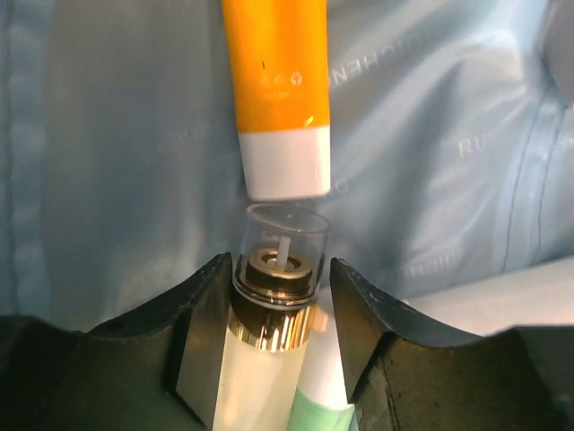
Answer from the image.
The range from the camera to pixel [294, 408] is 6.3 inches.
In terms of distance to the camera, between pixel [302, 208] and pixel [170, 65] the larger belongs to pixel [302, 208].
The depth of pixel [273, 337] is 5.2 inches.
